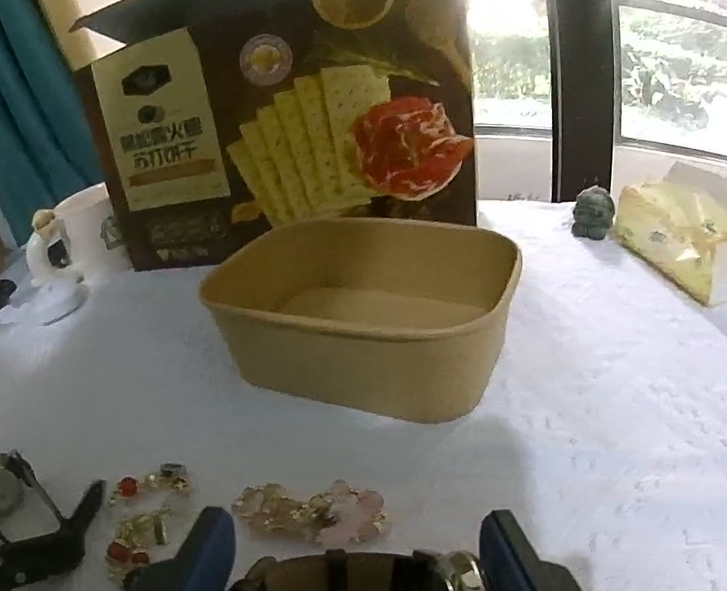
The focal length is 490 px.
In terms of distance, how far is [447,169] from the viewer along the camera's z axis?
349 millimetres

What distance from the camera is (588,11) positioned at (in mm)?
452

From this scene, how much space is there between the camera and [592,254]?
1.191 feet

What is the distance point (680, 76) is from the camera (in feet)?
5.305

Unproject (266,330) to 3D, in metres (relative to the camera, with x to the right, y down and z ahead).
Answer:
(-0.046, 0.016, 0.228)

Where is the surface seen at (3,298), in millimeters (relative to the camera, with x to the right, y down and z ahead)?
(-396, -17, 435)

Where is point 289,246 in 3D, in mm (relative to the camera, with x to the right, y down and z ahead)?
(-49, -33, 325)

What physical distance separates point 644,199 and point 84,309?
1.601 feet

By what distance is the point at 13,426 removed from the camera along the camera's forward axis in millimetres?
261

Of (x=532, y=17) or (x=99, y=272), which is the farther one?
(x=532, y=17)

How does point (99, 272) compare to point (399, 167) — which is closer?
point (399, 167)

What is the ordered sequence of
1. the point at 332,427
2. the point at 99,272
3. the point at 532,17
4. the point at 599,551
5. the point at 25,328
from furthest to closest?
the point at 532,17 > the point at 99,272 > the point at 25,328 > the point at 332,427 > the point at 599,551

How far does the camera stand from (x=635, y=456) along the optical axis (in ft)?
0.609

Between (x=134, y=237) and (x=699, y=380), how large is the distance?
465 mm

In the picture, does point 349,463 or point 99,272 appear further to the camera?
point 99,272

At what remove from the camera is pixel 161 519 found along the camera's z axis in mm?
187

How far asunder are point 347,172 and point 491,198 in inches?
67.05

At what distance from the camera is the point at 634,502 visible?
165 millimetres

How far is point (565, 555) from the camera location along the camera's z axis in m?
0.152

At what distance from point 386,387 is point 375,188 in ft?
0.628

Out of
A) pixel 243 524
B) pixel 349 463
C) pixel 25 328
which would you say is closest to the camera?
pixel 243 524

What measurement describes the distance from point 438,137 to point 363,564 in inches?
11.72

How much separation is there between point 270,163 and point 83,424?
23.4 cm
